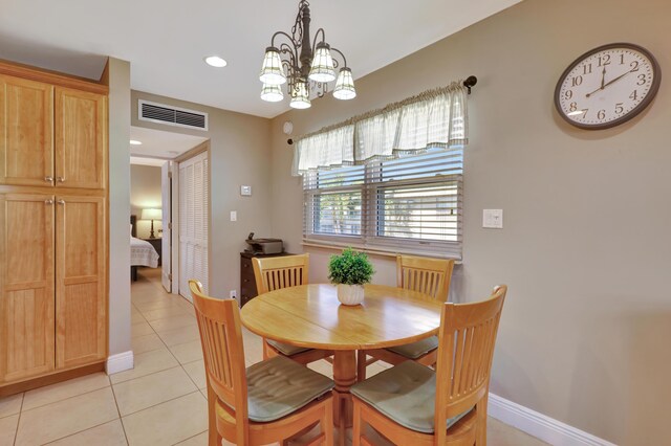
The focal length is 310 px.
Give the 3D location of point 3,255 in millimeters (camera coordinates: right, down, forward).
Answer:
(-2202, 219, 2068)

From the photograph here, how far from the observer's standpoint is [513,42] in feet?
6.10

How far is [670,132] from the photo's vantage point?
1369mm

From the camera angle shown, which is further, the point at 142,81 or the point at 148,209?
the point at 148,209

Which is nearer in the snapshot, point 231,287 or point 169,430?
point 169,430

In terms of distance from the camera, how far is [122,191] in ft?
8.14

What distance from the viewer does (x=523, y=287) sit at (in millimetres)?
1831

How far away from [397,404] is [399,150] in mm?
1724

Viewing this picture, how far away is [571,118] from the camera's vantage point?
5.33ft

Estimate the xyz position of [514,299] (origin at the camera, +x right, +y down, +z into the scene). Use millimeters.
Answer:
(1070, 461, 1865)

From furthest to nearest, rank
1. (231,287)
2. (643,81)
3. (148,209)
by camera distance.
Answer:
(148,209) → (231,287) → (643,81)

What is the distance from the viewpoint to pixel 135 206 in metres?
7.60

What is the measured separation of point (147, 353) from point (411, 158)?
9.40 feet

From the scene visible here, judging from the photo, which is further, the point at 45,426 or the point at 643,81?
the point at 45,426

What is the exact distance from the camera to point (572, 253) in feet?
5.40

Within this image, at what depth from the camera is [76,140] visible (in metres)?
2.30

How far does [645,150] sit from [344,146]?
2014 millimetres

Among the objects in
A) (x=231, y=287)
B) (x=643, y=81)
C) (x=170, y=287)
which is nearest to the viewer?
(x=643, y=81)

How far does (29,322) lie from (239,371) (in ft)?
6.77

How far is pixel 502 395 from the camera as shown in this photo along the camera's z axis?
1928mm

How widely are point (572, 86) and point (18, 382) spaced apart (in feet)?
12.8

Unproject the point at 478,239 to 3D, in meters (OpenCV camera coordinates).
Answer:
(0.93, 0.11, 2.04)

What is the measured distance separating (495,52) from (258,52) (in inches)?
66.3
